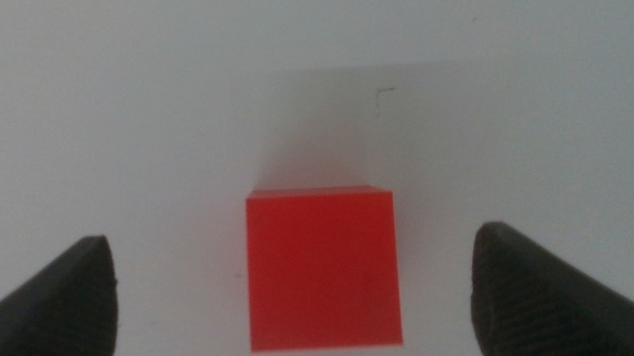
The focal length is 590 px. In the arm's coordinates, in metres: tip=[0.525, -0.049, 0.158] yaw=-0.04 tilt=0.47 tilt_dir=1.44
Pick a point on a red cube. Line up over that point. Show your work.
Red cube: pixel (322, 269)
Where the gripper would land: (284, 241)
Error right in the picture ≈ 0.012 m
Error up in the picture ≈ -0.010 m
Picture right, in the arm's axes = (cos(yaw), sin(yaw)) = (cos(-0.04), sin(-0.04)) = (0.999, -0.040)
Picture up, in the arm's axes = (-sin(yaw), cos(yaw)) = (0.040, 0.999)
Move = error right × picture right + error up × picture up = 0.012 × (0.999, -0.040) + (-0.010) × (0.040, 0.999) = (0.012, -0.010) m
Goal = tip + move = (0.525, -0.049) + (0.012, -0.010) = (0.537, -0.059) m
Distance to move = √(0.012² + (-0.010)²) = 0.016 m
Lined up before moving (within 0.02 m)? 0.016 < 0.02, so yes
